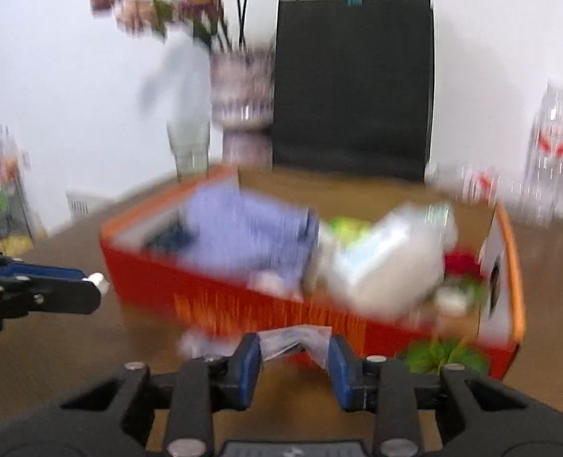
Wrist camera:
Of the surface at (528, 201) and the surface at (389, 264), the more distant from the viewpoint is the surface at (528, 201).
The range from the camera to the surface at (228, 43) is 0.57 metres.
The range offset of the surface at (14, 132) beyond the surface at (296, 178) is 0.88 metres.
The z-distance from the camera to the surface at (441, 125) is 0.58 metres.
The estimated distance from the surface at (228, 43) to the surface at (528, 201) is 0.56 metres.
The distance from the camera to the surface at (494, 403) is 0.07 metres.
